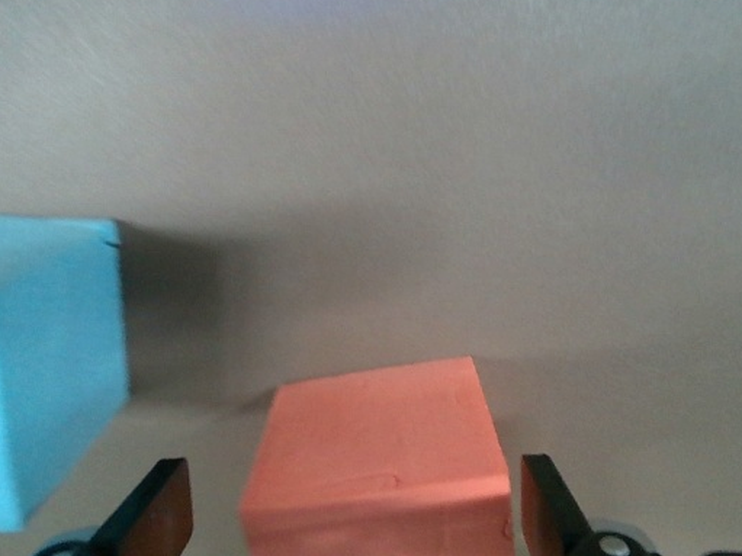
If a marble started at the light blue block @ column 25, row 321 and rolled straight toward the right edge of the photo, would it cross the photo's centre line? yes
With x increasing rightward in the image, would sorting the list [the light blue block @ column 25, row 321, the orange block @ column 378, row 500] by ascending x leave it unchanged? yes
